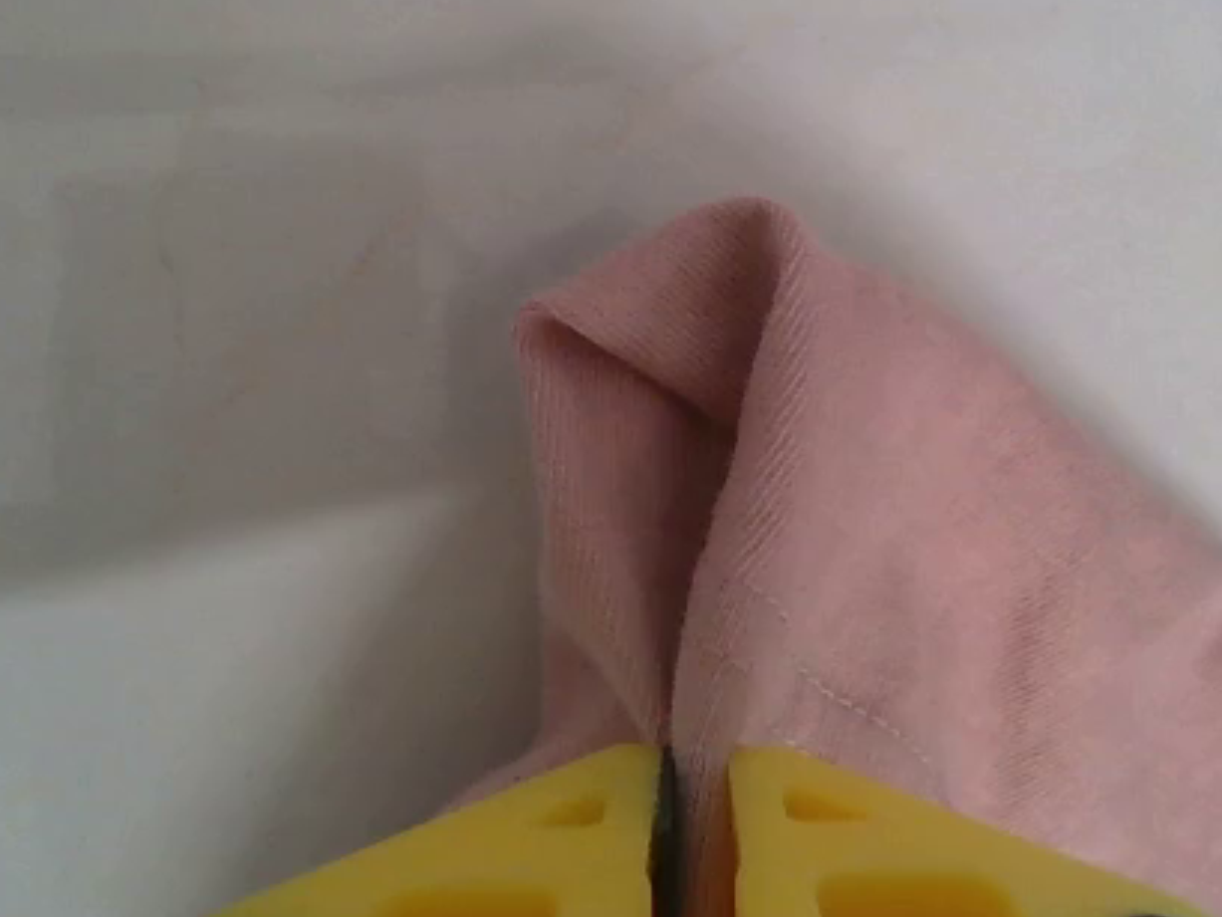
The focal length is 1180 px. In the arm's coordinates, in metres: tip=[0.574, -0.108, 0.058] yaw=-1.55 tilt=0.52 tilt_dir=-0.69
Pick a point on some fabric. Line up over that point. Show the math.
Fabric: at (832, 536)
Spot straight below the gripper: (615, 713)
Error right in the image ≈ 0.022 m
Error up in the image ≈ 0.017 m
Image right, in the arm's axes = (cos(yaw), sin(yaw)) = (cos(-1.55), sin(-1.55)) = (0.021, -1.000)
Image up, in the arm's axes = (-sin(yaw), cos(yaw)) = (1.000, 0.021)
Move = error right × image right + error up × image up = 0.022 × (0.021, -1.000) + 0.017 × (1.000, 0.021) = (0.017, -0.022) m
New position = tip + move = (0.574, -0.108) + (0.017, -0.022) = (0.591, -0.130) m
Distance to move = √(0.017² + (-0.022)²) = 0.028 m
Lined up before moving (within 0.02 m)? 0.028 ≥ 0.02, so no
